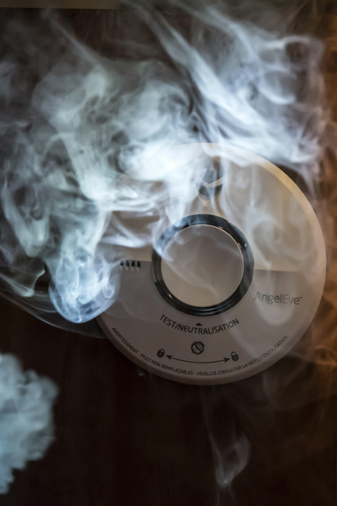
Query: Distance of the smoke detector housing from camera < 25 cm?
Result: Yes.
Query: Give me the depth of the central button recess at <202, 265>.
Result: Around 19.3 cm.
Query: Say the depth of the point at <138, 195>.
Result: It's 19.5 cm away.
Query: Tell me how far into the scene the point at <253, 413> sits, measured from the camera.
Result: Around 20.1 cm.
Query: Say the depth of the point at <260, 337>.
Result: 19.2 cm from the camera.
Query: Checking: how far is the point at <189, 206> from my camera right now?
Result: 19.5 cm, roughly.
